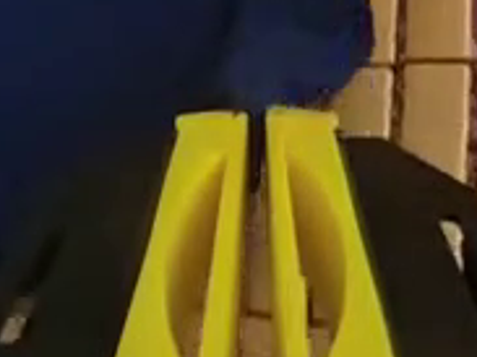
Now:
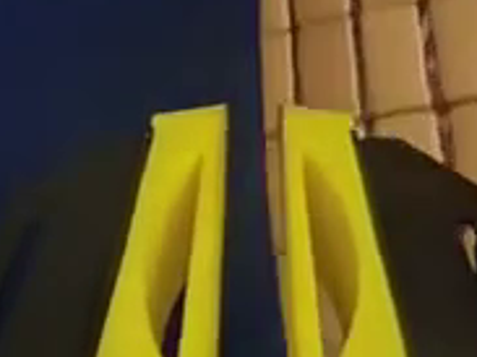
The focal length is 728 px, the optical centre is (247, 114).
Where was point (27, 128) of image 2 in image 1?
out of view
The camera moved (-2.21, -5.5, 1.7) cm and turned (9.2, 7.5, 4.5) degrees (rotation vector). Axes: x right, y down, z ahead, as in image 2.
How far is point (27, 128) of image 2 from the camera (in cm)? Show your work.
In image 1: out of view, so can't triangulate
Depth by eye ~ 28.8 cm
